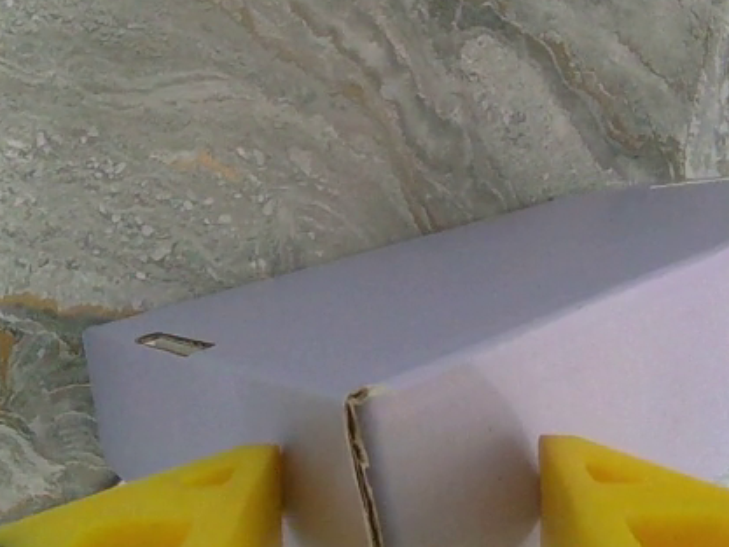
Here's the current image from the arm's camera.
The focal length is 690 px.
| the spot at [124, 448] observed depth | 0.173 metres |
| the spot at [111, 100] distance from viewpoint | 0.200 metres |
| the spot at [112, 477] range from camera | 0.201 metres |
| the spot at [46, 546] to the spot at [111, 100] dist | 0.159 metres |
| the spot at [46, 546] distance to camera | 0.068 metres |
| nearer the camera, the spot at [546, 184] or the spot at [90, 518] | The spot at [90, 518] |
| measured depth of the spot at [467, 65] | 0.278 metres |
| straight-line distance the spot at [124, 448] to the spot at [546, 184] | 0.209 metres |
